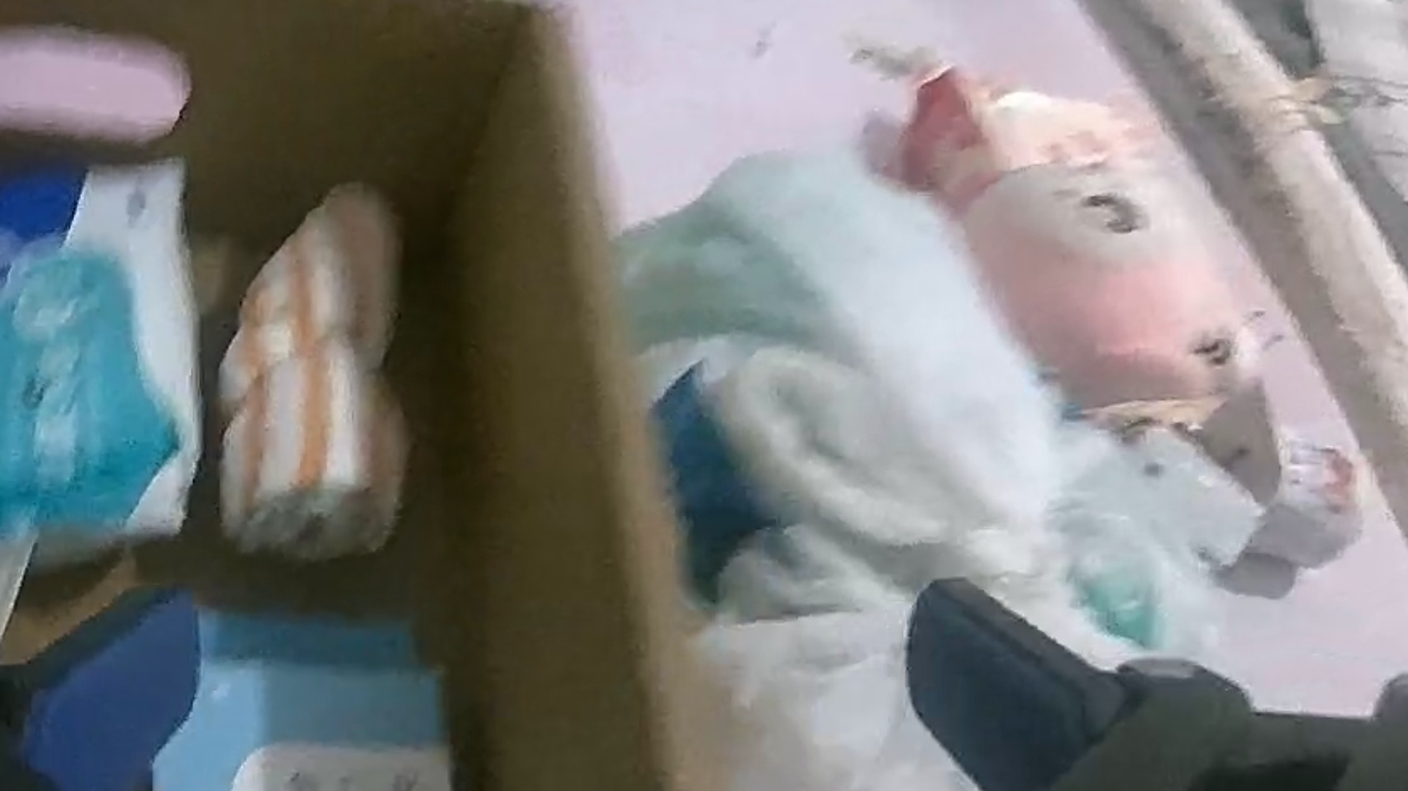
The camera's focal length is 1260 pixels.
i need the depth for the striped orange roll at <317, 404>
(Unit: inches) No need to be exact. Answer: 13 inches or so.
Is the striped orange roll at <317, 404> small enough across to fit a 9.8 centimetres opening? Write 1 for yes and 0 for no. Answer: 1
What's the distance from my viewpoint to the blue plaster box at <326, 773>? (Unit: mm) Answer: Its depth is about 281 millimetres.
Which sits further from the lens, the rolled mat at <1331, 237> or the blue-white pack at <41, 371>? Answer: The rolled mat is more distant.
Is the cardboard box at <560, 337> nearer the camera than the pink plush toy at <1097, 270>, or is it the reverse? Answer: Going with the cardboard box.
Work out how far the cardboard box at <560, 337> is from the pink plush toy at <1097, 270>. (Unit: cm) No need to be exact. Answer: About 20 centimetres, straight-line.
